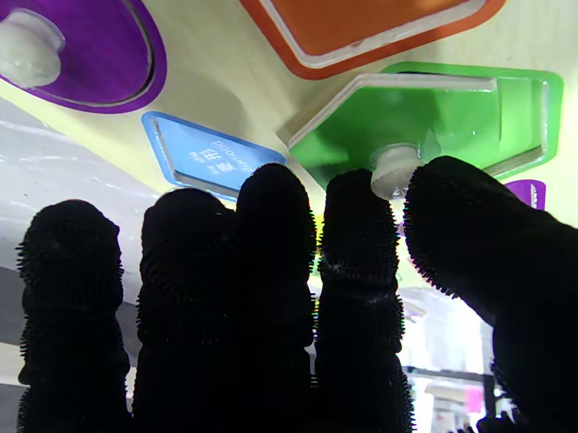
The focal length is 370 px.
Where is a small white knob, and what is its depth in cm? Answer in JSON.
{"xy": [22, 41], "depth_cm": 6.7}
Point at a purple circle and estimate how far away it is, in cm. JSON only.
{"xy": [112, 78], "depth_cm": 8.6}
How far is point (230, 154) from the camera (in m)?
0.112
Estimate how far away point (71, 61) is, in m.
0.081
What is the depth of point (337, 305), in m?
0.099
